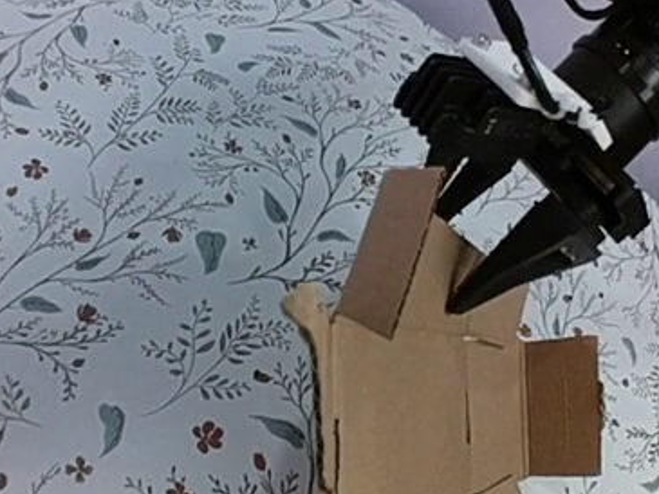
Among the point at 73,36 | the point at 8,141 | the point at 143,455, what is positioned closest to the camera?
the point at 143,455

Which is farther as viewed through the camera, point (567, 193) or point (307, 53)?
point (307, 53)

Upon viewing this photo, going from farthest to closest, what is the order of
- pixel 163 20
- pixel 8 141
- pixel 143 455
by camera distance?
pixel 163 20, pixel 8 141, pixel 143 455

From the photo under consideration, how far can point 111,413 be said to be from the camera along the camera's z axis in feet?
0.948

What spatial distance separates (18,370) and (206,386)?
0.100 meters

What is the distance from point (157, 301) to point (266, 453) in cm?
10.5

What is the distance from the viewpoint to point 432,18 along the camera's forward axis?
748 mm

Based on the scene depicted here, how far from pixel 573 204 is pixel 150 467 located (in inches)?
9.05

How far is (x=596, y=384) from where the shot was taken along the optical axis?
0.321m

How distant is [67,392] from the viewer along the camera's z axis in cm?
28.6

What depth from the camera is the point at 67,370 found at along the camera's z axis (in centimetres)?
29.3

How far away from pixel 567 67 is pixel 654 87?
4.1 cm

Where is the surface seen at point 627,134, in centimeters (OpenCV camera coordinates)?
(13.2, -4.9, 24.8)

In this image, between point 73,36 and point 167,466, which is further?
point 73,36

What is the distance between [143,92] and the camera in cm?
43.8

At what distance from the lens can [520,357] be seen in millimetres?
334

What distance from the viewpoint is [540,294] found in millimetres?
463

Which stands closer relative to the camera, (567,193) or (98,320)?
(567,193)

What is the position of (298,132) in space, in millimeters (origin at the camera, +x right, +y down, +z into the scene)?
(-24, -90, 475)

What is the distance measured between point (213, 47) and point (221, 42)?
0.012 metres

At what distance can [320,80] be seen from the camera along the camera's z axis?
0.530 meters

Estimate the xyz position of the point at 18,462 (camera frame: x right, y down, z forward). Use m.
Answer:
(-0.147, 0.103, 0.254)
